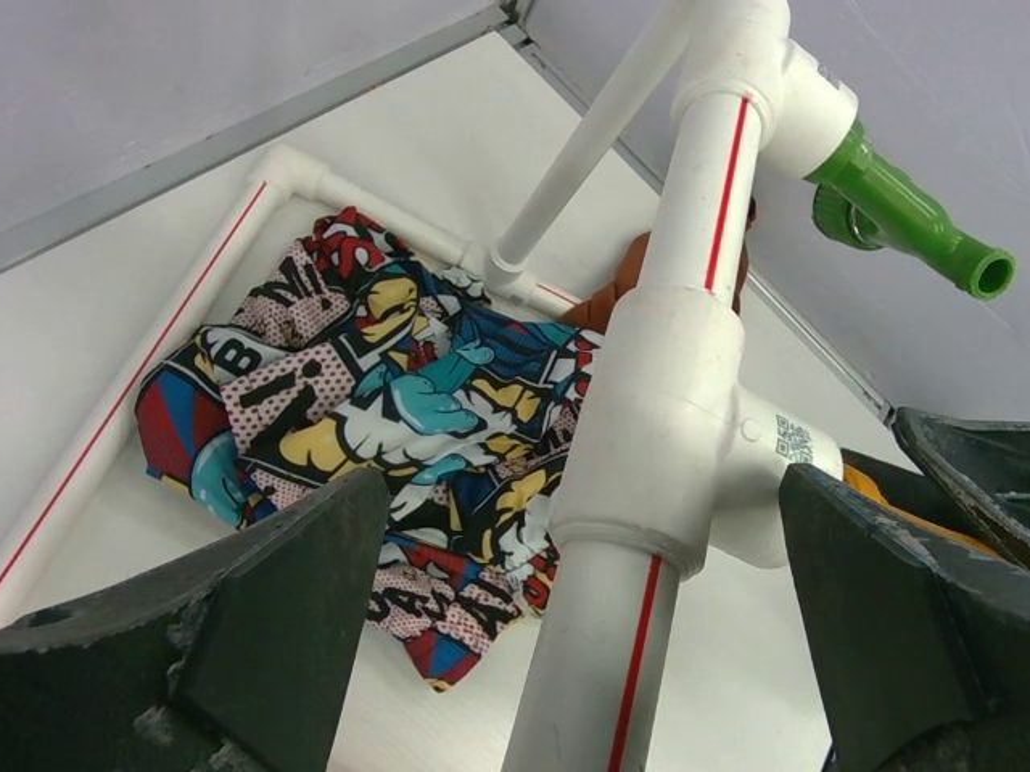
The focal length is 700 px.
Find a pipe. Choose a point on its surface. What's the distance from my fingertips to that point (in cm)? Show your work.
Where the fingertips would meet: pixel (579, 475), depth ≈ 14.9 cm
Pipe: pixel (591, 692), depth ≈ 12.4 cm
Ahead = object depth - fingertip depth = 12.4 - 14.9 = -2.5 cm
Right of the fingertips ≈ 0.2 cm
Down from the fingertips ≈ 3.6 cm
Total distance = sqrt(ahead^2 + right^2 + down^2) = sqrt((-2.5)^2 + 0.2^2 + 3.6^2) = 4.4 cm
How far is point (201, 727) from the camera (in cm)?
7.8
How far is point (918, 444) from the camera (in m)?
0.19
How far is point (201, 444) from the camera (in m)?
0.42
